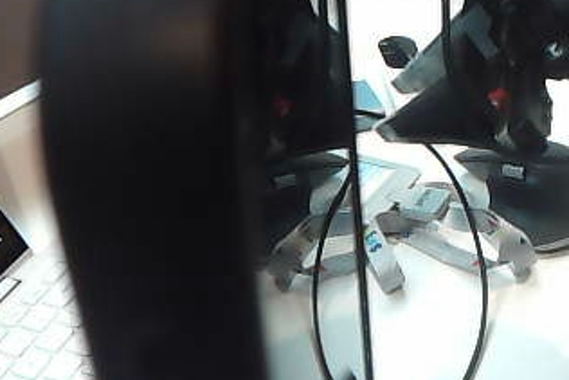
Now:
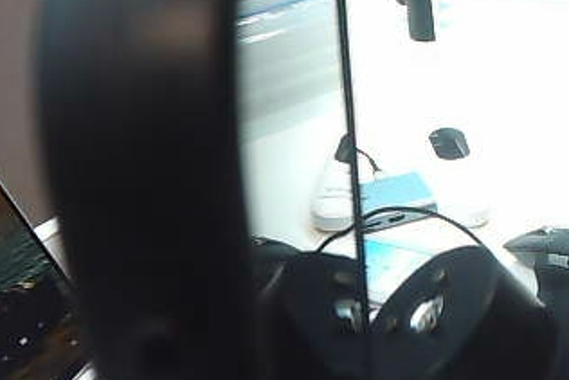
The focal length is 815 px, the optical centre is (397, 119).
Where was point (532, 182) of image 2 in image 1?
hidden
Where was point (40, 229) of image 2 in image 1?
out of view
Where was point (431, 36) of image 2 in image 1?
out of view
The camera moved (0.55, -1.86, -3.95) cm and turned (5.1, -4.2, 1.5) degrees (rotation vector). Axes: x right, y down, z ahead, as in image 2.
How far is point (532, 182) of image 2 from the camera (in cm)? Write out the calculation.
Match in image 1: hidden, so can't triangulate
Estimated depth ≈ 71.9 cm
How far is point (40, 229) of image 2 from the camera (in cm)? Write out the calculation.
Match in image 1: out of view, so can't triangulate
Estimated depth ≈ 68.6 cm
